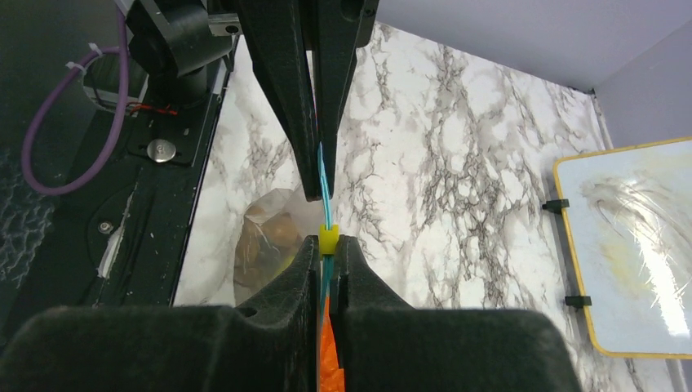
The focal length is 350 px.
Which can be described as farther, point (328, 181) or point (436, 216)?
point (436, 216)

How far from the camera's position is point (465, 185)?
526mm

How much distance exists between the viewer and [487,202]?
52.7 centimetres

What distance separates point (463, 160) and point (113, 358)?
0.56 metres

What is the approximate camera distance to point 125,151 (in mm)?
381

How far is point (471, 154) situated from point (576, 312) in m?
0.27

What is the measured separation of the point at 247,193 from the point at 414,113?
0.29 meters

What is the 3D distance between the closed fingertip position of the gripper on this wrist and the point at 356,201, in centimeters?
30.7

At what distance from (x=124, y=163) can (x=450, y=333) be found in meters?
0.43

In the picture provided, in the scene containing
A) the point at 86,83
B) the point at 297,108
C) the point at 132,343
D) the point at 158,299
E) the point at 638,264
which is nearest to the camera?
the point at 132,343

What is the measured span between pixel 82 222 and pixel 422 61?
529 mm

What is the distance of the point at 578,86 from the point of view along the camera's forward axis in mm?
769

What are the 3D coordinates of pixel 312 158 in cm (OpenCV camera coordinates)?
(-1.5, -1.6, 14.4)

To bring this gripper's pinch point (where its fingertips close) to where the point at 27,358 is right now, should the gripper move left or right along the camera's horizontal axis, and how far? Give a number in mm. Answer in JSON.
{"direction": "left", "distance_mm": 21}

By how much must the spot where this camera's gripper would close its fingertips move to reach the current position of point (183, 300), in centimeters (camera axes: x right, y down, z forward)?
(-15.8, 8.3, 20.0)

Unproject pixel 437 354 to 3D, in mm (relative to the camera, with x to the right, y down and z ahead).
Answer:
(8, 14, 31)

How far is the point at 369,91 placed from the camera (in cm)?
53.4

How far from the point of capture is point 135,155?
38.3cm

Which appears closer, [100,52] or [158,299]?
[158,299]

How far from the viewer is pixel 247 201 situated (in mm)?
409

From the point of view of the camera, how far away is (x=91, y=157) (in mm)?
368

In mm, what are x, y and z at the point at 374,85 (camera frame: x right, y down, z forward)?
(40, -173, 541)

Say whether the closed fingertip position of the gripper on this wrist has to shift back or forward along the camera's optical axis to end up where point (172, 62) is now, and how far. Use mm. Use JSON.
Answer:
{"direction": "forward", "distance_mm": 179}

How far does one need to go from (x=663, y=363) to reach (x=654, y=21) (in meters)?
0.57

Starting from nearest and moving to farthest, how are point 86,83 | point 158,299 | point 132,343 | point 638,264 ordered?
point 132,343
point 158,299
point 86,83
point 638,264

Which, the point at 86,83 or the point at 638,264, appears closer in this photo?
the point at 86,83

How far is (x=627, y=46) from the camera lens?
67.0cm
